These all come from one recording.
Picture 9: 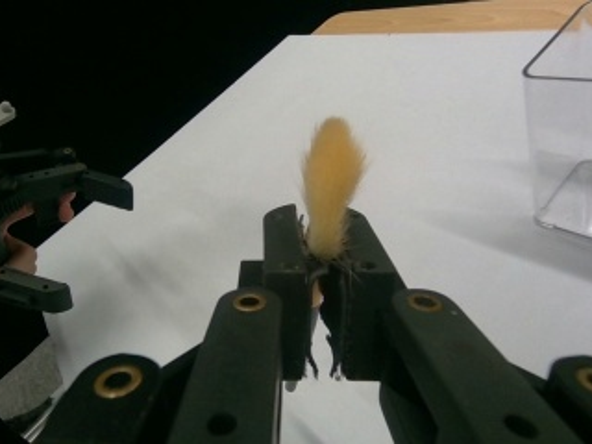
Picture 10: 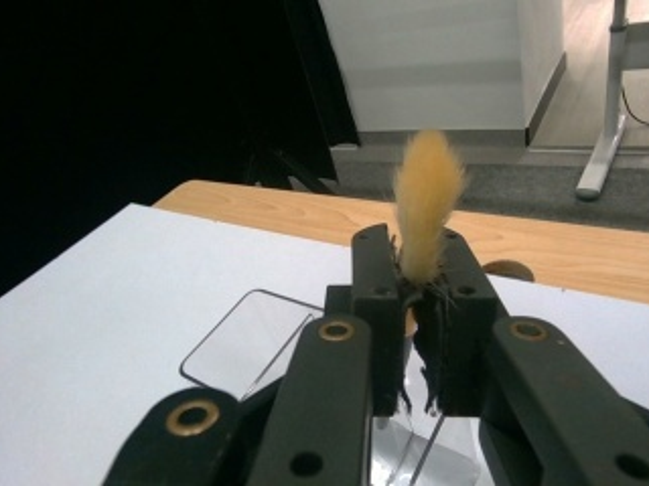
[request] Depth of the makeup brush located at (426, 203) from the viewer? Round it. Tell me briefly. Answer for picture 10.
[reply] Roughly 0.08 metres from the viewpoint.
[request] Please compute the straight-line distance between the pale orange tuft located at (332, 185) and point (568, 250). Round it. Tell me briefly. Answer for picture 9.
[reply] I get 0.20 metres.
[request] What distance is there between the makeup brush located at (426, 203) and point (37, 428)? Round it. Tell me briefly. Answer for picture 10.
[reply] The distance is about 0.42 metres.
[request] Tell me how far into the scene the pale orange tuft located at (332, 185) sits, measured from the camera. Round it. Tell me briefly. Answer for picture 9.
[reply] Close to 0.08 metres.
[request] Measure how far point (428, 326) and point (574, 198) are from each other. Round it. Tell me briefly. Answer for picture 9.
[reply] That's roughly 0.19 metres.
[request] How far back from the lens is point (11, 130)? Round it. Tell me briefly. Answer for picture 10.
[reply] 1.00 metres from the camera.
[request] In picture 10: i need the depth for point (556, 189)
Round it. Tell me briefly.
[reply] Roughly 1.44 metres.
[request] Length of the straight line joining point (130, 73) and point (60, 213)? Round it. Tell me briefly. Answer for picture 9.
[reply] Just about 0.80 metres.
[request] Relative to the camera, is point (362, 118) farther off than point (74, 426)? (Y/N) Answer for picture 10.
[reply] Y
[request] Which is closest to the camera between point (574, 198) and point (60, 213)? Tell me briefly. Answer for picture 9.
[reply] The closer one is point (574, 198).
